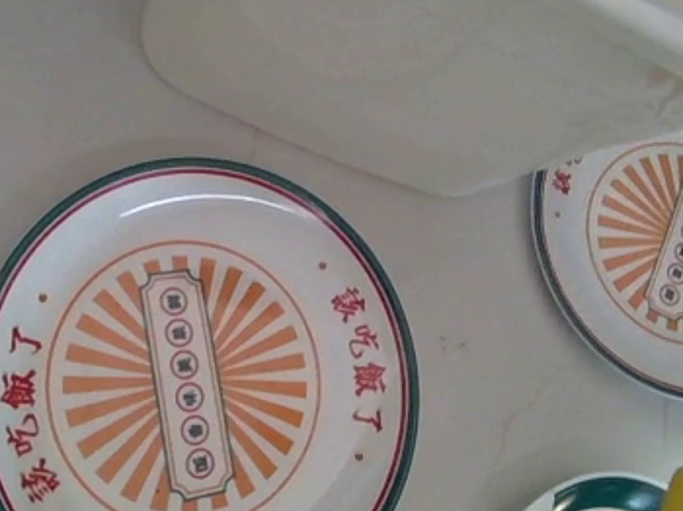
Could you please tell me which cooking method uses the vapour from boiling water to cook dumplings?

Steaming.

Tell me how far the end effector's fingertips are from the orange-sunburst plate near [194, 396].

From the fingertips, the distance to the orange-sunburst plate near [194, 396] comes to 21.5 cm.

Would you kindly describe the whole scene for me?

Two round plates with orange sunburst designs and red Chinese characters rest on a pale surface, one of them cut off at the right edge. A large whitish object with rounded corners is at the top, and part of a green-and-white item and something yellow show at the lower right.

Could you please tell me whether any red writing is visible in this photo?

Yes, there is.

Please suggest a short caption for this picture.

Sunburst-patterned plates on a pale surface

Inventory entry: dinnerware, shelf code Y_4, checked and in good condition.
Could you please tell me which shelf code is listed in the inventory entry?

The listed shelf code is Y_4.

